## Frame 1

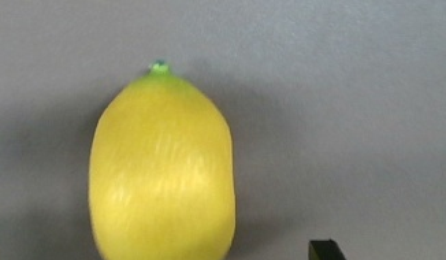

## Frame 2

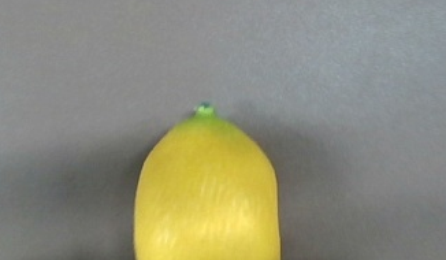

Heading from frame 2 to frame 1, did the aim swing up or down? down
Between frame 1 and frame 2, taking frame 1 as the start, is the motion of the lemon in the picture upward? no
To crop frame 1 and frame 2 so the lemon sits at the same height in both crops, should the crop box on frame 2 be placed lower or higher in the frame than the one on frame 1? lower
